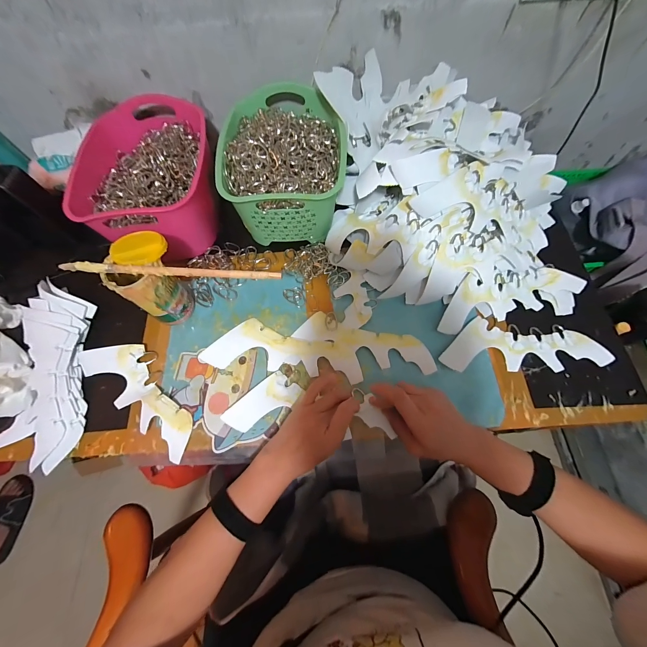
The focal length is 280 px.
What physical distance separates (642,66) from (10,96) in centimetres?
114.5

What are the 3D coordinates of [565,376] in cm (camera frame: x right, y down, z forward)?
(35.4, 7.8, 40.2)

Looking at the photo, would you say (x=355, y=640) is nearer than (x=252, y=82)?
Yes

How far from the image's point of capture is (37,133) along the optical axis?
54.4cm

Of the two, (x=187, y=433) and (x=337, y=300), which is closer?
(x=187, y=433)

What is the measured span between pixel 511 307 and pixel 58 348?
705mm

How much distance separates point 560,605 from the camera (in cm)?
82.1

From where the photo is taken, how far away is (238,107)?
0.484 meters

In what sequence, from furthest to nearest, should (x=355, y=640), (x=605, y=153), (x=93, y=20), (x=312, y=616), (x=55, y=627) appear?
1. (x=55, y=627)
2. (x=605, y=153)
3. (x=93, y=20)
4. (x=312, y=616)
5. (x=355, y=640)

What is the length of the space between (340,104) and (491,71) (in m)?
0.292

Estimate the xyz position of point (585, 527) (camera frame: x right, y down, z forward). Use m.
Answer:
(0.274, 0.213, 0.288)

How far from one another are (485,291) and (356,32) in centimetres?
46.8

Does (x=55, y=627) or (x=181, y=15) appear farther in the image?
(x=55, y=627)

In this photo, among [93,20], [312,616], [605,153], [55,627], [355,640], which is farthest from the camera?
[55,627]

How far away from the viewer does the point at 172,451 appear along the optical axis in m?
0.370

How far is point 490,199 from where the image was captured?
1.374ft

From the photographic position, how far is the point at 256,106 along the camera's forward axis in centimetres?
49.4

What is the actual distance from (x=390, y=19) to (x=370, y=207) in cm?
28.0

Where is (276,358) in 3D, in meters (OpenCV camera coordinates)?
(-0.072, 0.052, 0.418)

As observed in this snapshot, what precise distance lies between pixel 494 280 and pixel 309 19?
0.501 meters

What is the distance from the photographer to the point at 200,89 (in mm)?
501

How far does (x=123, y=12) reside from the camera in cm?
40.9

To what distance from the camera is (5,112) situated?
51.2 cm
